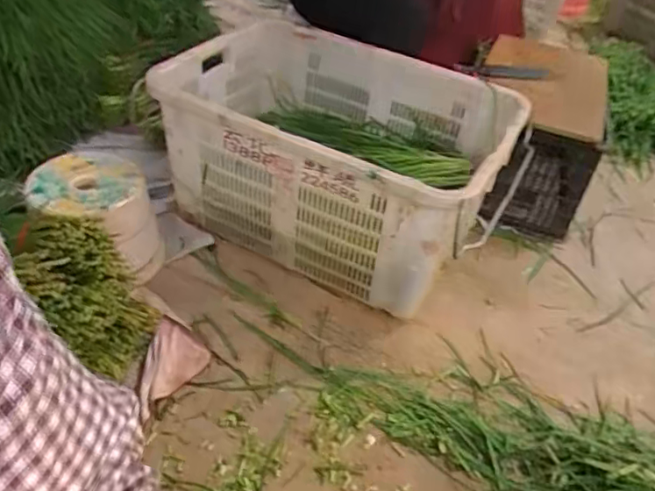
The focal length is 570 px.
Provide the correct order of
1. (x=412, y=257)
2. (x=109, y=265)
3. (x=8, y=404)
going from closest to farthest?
(x=8, y=404), (x=109, y=265), (x=412, y=257)

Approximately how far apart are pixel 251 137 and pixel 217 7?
3.955 ft

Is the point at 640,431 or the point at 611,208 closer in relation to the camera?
the point at 640,431

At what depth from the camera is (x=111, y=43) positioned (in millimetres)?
1413

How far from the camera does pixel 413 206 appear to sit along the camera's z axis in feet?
3.067

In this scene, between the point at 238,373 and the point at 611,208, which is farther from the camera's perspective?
the point at 611,208

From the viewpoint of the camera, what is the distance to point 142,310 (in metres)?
0.991

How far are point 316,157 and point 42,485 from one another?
75.0cm

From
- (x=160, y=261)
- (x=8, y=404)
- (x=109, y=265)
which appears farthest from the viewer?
(x=160, y=261)

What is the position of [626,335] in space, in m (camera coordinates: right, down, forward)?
(0.627, 0.189, 1.207)

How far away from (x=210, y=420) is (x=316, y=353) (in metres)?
0.232

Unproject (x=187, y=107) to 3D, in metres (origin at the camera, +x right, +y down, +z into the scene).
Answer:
(-0.246, -0.243, 1.009)

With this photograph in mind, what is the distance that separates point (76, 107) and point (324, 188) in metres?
0.735

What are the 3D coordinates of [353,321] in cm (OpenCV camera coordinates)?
(5.2, 14.9, 112.7)

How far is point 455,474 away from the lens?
92.3 cm

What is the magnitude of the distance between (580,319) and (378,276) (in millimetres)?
476

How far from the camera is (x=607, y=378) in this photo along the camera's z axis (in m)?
1.103

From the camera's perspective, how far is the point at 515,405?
1.026m

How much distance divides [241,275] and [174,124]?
0.332m

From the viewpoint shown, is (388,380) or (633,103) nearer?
(388,380)

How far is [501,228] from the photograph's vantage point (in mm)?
1398

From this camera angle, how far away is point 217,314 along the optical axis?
110.8 cm

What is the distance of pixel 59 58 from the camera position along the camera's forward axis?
1294 mm
